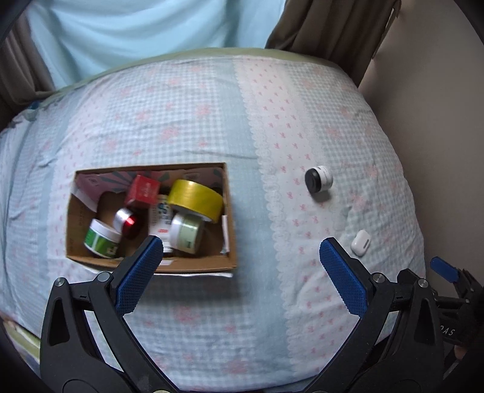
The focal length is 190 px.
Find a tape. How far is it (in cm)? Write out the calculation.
Position in the image: (194, 199)
Opposite edges: (191, 212), (203, 185)
Size in pixels = √((203 - 191)² + (212 - 185)²) = 30 px
True size ≈ 4.4 cm
Depth = focal length × true size / size in pixels = 190 × 4.4 / 30 = 27.9 cm
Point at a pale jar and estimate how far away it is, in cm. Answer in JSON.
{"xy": [186, 232], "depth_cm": 27.2}
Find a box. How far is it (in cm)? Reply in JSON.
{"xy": [193, 266], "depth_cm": 24.1}
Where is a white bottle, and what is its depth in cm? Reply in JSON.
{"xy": [160, 217], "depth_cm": 29.8}
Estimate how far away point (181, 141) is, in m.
0.403
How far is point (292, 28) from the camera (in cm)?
52.4
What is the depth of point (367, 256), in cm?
33.9
